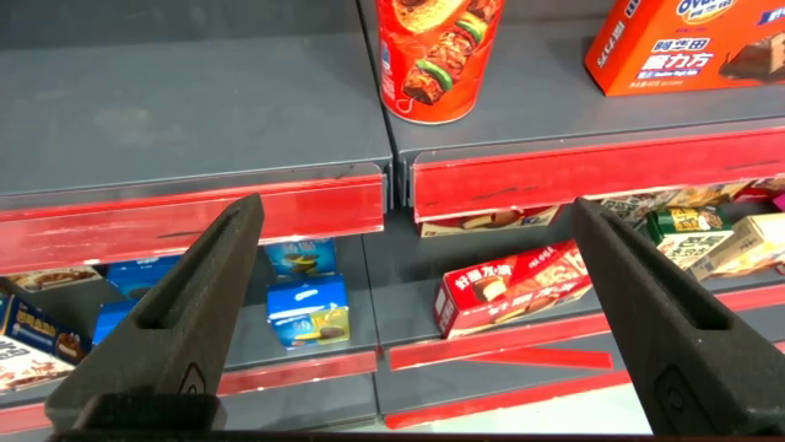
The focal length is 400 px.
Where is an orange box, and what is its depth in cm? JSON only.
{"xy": [687, 43], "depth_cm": 25.2}
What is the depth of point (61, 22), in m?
0.310
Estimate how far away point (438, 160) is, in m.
0.251
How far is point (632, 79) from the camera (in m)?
0.271
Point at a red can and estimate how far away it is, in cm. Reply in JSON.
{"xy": [429, 55], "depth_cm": 22.2}
